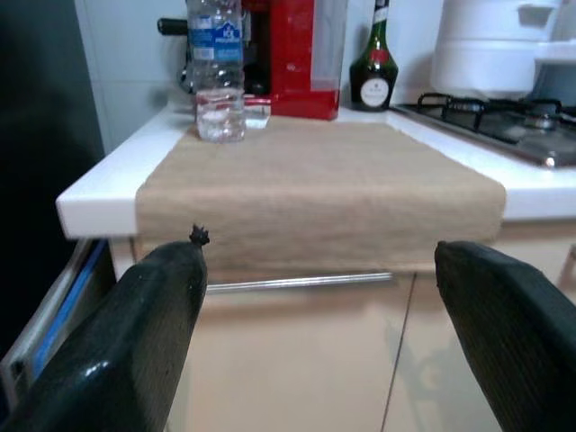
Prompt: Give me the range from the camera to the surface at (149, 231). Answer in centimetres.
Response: 30.0 cm.

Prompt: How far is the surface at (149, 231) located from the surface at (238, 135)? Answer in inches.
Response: 8.1 in

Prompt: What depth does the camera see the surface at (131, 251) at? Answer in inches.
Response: It's 12.6 in away.

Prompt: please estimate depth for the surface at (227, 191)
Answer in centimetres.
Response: It's roughly 30.4 cm from the lens.

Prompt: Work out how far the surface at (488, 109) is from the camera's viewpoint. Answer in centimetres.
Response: Roughly 66.2 cm from the viewpoint.

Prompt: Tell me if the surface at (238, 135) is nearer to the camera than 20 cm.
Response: no

